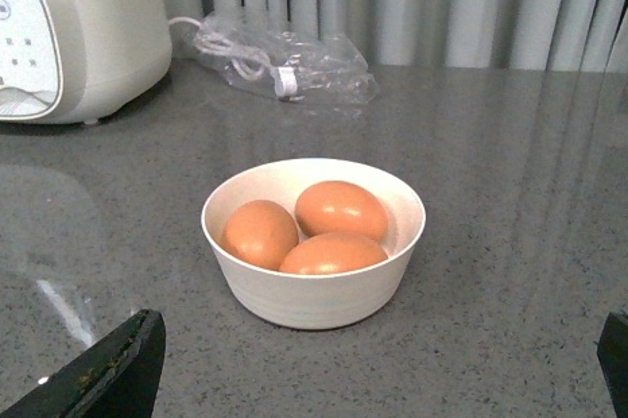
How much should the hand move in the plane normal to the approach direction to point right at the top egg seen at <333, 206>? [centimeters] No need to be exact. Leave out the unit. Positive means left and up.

(1, -8)

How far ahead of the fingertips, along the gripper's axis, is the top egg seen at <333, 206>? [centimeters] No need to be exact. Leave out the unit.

19

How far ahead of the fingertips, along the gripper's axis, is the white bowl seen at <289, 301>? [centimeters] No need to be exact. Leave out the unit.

12

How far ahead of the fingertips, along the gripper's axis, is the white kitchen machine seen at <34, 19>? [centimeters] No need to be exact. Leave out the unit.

35

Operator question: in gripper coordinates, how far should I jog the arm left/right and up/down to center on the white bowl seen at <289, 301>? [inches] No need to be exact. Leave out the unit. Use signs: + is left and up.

(1, -4)

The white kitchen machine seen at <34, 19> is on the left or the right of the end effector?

left

